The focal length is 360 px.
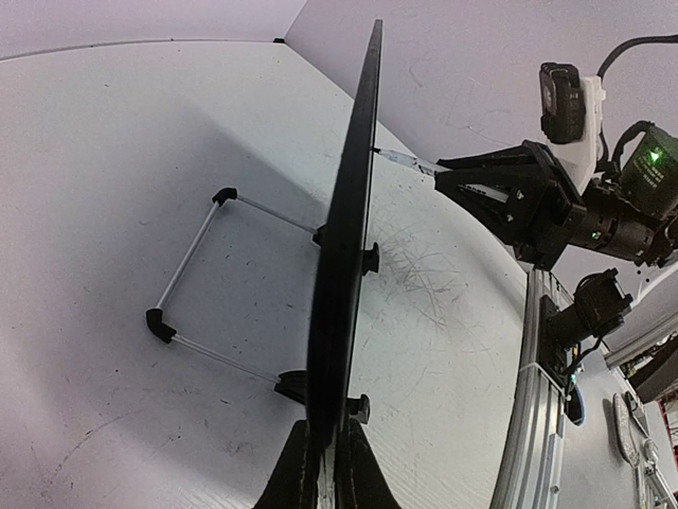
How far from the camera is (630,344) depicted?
612 mm

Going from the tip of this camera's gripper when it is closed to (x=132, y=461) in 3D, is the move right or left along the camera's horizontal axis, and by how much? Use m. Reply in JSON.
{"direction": "left", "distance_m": 0.113}

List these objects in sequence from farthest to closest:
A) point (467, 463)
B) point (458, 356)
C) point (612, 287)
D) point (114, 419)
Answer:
point (612, 287) → point (458, 356) → point (467, 463) → point (114, 419)

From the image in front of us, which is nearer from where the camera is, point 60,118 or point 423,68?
point 60,118

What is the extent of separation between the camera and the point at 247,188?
0.35 m

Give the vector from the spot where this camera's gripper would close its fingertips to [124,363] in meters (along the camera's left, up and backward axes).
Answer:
(0.129, -0.021, -0.100)

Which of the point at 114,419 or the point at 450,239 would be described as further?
the point at 450,239

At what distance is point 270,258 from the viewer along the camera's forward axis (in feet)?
1.03

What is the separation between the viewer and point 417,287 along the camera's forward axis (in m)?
0.41

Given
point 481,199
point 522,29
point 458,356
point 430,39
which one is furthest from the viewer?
point 430,39

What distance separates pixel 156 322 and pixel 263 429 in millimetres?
101

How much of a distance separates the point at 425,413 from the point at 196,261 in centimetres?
24.0

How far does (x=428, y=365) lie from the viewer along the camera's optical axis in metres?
0.34

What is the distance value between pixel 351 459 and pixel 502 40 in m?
0.69

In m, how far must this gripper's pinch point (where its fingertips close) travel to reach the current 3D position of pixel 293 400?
0.16

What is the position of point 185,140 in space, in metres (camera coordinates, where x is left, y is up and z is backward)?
(0.150, 0.111, -0.344)

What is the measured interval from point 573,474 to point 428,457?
0.30 m

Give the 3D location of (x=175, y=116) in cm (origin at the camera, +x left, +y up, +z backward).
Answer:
(17.2, 14.6, -35.8)

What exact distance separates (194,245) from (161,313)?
0.07 metres

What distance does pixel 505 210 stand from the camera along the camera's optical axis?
0.812 ft

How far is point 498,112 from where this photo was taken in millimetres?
589

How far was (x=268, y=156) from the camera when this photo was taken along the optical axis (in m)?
0.40

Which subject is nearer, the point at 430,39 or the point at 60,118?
the point at 60,118

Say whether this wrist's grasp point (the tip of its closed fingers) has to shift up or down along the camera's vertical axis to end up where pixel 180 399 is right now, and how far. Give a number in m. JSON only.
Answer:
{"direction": "down", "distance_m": 0.044}

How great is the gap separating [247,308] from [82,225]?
0.14 metres

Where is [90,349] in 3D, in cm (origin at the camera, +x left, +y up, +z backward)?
(14.9, -6.3, -18.5)

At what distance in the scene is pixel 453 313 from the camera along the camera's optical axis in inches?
16.43
